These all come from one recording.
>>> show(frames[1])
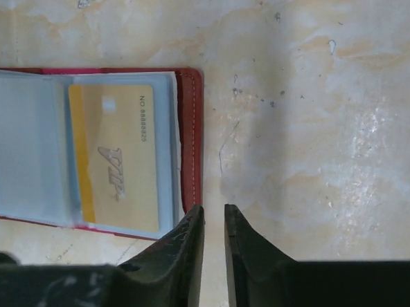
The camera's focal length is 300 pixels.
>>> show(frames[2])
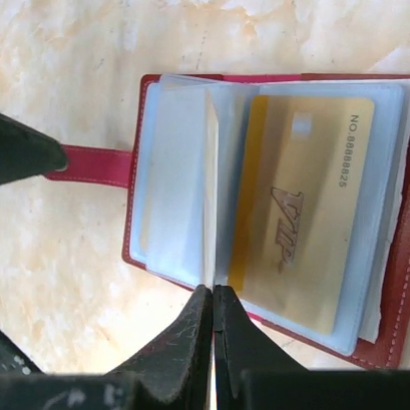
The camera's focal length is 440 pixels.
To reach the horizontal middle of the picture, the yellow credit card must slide left.
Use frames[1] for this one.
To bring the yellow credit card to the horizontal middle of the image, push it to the right.
